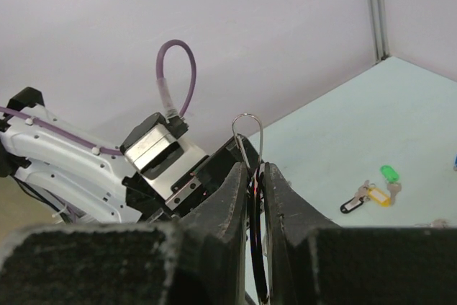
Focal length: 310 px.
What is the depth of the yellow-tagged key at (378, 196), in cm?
55.8
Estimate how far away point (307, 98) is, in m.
0.956
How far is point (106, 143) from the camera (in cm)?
43.5
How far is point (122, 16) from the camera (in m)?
0.664
